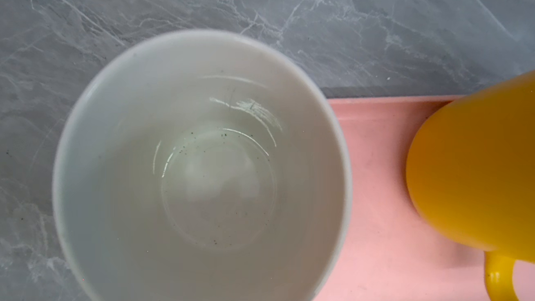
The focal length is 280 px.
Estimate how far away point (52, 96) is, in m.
0.163
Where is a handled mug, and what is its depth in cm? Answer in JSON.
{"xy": [202, 187], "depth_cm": 15.5}
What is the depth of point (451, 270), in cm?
17.6
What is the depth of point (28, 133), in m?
0.162
